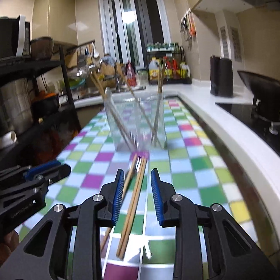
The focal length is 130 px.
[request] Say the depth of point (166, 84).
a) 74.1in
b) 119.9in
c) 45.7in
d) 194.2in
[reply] c
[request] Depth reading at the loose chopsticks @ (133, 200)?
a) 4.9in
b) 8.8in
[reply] b
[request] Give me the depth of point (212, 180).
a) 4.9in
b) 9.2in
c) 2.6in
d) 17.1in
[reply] b
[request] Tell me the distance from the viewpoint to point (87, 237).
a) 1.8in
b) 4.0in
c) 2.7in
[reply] a
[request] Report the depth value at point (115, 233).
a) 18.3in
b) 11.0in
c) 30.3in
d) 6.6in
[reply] d
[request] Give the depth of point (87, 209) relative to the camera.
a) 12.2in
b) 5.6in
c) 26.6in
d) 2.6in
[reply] d
